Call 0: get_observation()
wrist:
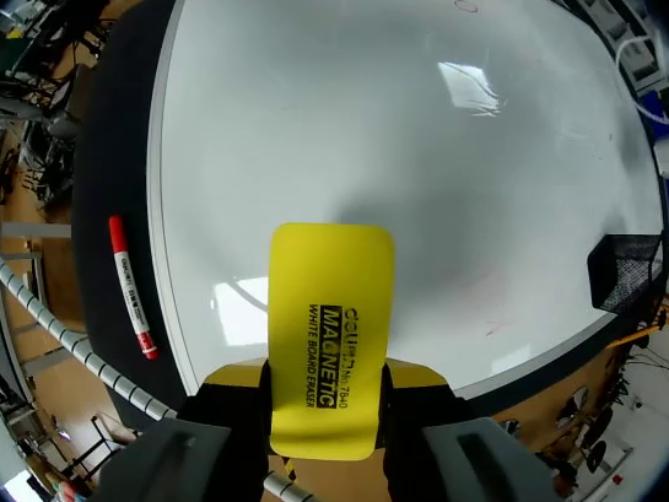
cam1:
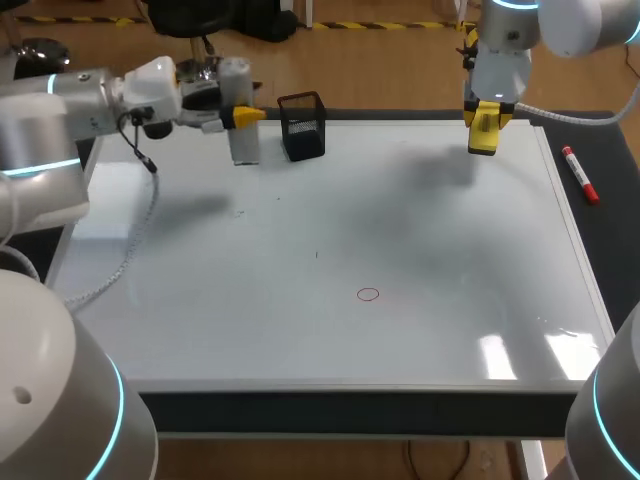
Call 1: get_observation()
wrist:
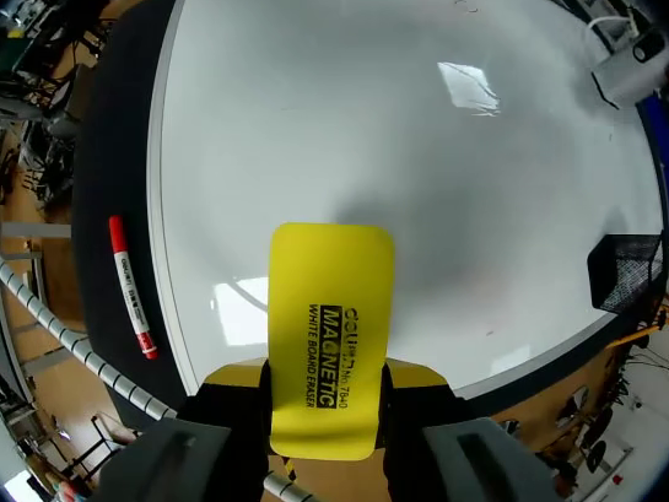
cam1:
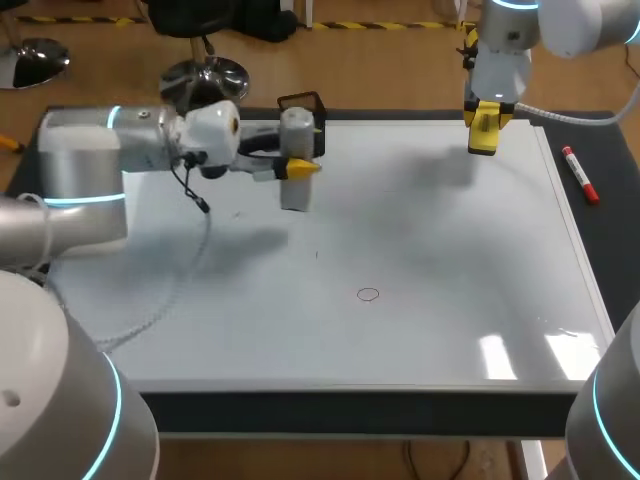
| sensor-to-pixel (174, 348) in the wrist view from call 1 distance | 0.19 meters. |
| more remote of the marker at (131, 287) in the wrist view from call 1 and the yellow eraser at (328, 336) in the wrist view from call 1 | The marker. |
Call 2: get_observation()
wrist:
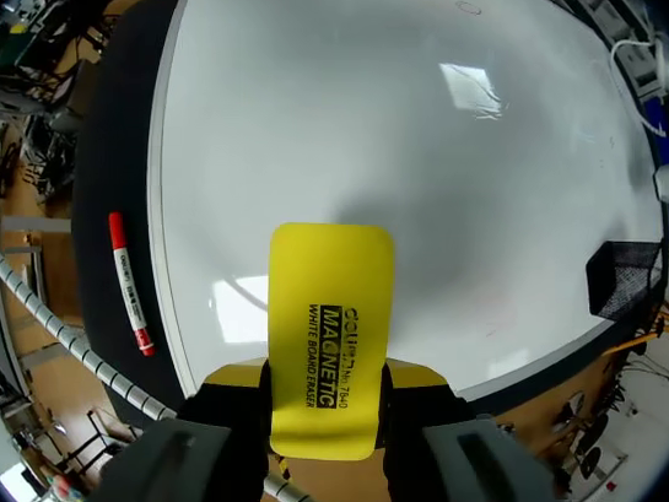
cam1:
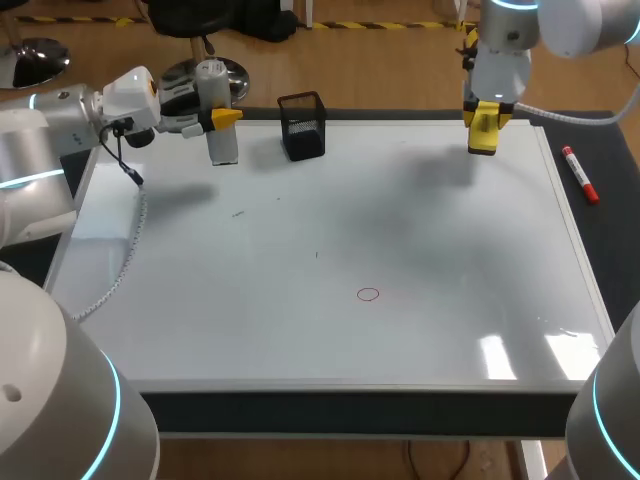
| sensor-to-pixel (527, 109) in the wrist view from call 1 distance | 0.18 meters. |
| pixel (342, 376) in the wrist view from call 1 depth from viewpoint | 0.09 meters. |
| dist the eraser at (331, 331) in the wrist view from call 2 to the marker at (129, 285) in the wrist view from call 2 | 0.21 meters. |
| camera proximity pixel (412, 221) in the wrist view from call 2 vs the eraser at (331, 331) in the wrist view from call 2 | The eraser at (331, 331) in the wrist view from call 2. |
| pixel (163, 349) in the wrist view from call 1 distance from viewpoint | 0.19 meters. |
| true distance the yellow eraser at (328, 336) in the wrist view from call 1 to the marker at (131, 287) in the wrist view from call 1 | 0.21 meters. |
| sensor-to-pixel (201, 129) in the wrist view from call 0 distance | 0.18 meters. |
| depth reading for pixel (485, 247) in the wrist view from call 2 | 0.19 meters. |
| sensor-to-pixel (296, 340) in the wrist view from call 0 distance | 0.09 meters. |
